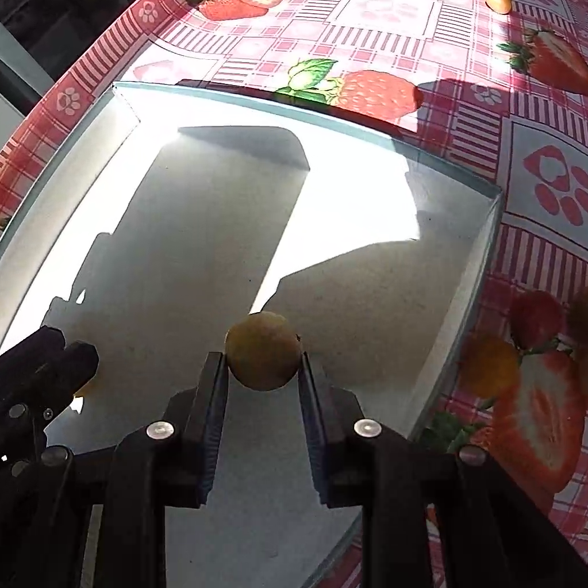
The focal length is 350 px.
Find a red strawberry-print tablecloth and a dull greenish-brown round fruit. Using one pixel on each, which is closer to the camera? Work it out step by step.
Red strawberry-print tablecloth: at (389, 14), depth ~ 19.1 cm
Dull greenish-brown round fruit: at (264, 350), depth ~ 11.3 cm
Depths: 11.3 < 19.1
Closer to the camera: dull greenish-brown round fruit
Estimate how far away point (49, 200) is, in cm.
17.4
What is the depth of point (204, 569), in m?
0.107
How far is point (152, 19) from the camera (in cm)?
20.8
